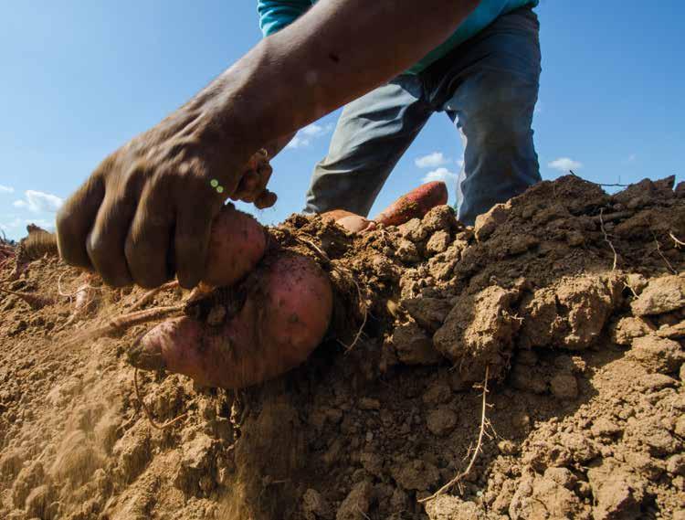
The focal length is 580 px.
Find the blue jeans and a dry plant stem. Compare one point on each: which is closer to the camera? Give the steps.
Blue jeans: pixel (467, 100), depth ≈ 101.9 cm
Dry plant stem: pixel (475, 451), depth ≈ 53.3 cm
Comparison: 53.3 < 101.9
Answer: dry plant stem
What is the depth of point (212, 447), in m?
0.64
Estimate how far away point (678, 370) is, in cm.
51.5
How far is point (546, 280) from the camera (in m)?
0.60
